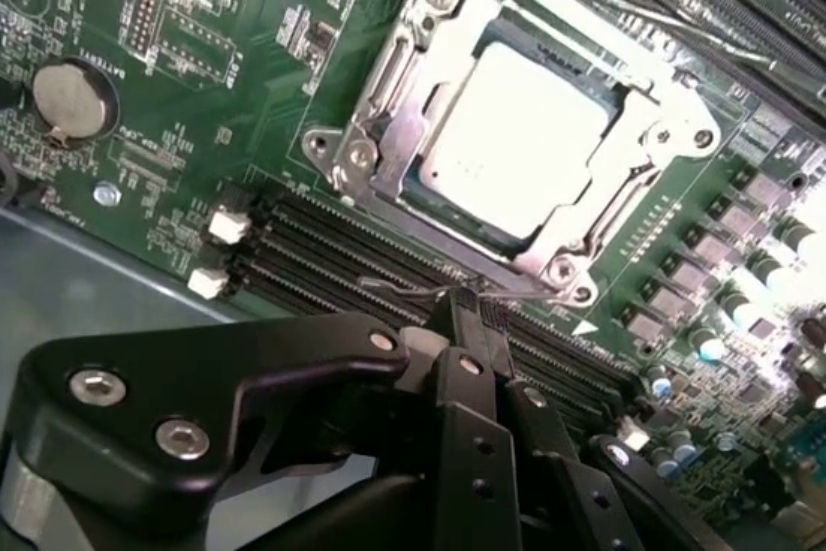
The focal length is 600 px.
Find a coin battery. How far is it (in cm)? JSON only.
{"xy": [75, 93], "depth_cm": 16.3}
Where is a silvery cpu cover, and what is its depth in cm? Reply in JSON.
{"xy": [650, 116], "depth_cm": 15.8}
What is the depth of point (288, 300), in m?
0.197
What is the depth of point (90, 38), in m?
0.161
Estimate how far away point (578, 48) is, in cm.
15.4
